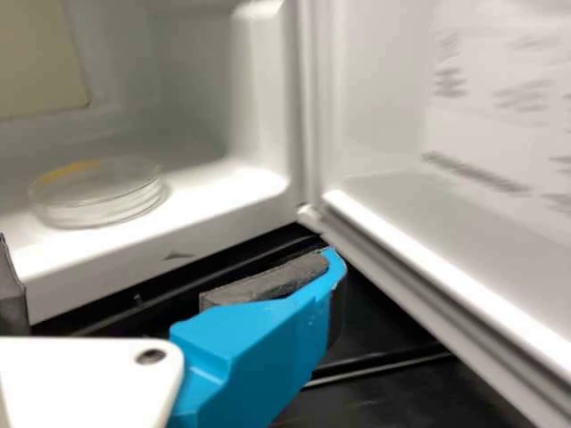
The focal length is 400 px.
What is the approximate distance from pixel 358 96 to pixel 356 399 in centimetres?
18.0

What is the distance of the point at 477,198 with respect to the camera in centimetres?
16.3

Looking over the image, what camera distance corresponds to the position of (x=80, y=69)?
460mm

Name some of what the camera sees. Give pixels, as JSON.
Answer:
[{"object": "clear petri dish", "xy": [96, 189]}]

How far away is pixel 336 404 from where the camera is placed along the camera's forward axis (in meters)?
0.242

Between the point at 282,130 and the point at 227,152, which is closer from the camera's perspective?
the point at 282,130

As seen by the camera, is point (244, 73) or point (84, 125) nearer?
point (244, 73)

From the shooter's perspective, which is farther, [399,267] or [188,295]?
[188,295]

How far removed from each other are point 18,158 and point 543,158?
510mm

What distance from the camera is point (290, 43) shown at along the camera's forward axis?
276mm

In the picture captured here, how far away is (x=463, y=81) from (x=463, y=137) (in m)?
0.022

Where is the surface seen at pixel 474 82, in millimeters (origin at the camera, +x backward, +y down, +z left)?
(-153, -49, -72)

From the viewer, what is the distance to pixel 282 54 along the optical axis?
11.12 inches

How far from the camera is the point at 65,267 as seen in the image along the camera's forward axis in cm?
27.3

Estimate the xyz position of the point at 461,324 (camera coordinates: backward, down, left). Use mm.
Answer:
(-190, 53, -84)

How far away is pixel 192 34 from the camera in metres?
0.392

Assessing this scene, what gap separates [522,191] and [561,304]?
0.136ft

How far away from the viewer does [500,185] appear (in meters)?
0.151
